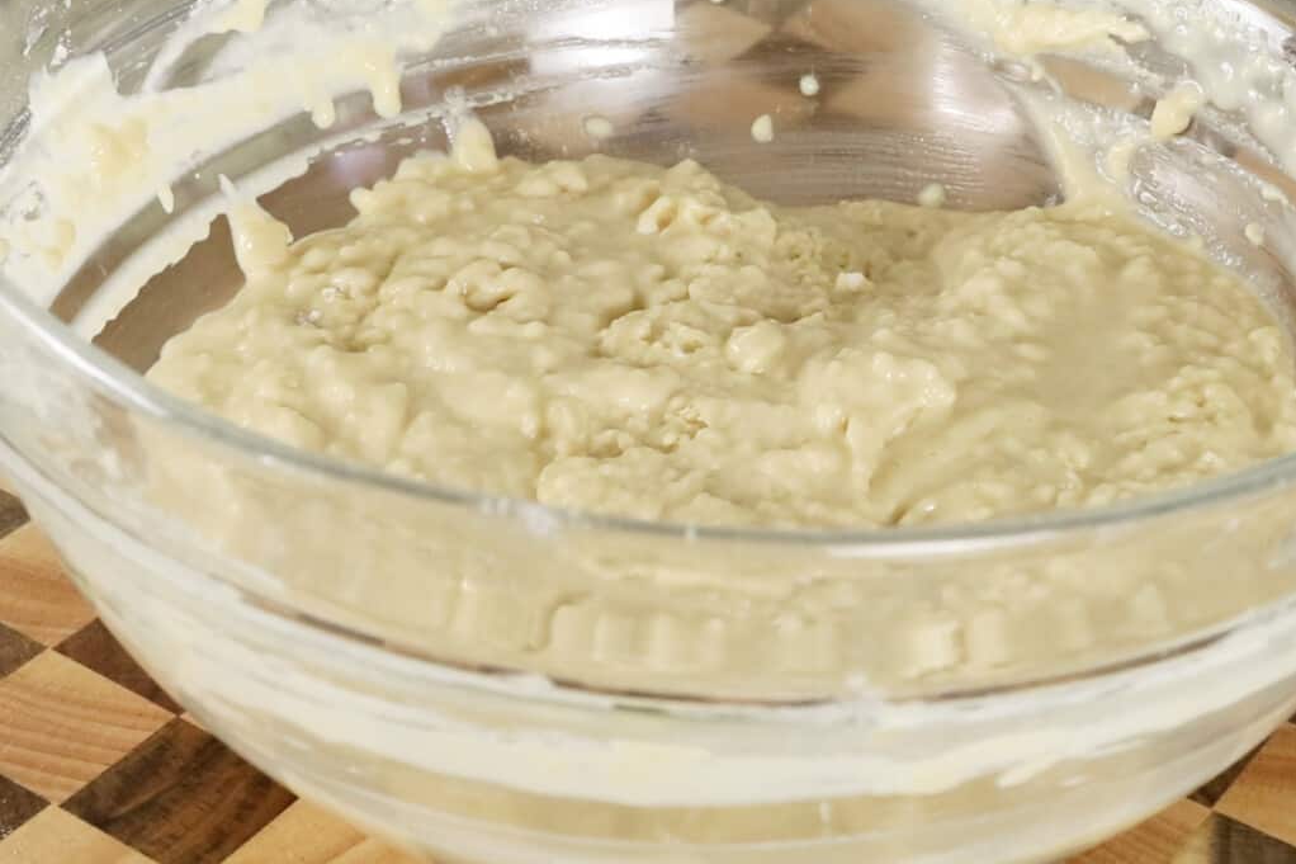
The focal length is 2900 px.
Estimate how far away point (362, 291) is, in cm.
50.5
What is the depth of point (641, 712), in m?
0.386
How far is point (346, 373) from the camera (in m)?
0.471
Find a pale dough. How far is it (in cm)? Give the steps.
Pixel: (743, 350)
Edges: (185, 331), (1291, 377)
Size in pixels = sqrt((1291 - 185)**2 + (377 - 331)**2) = 1107 px
Actual size ~ 18.5 cm
Distance = focal length * actual size / size in pixels = 2900 * 18.5 / 1107 = 48.5 cm
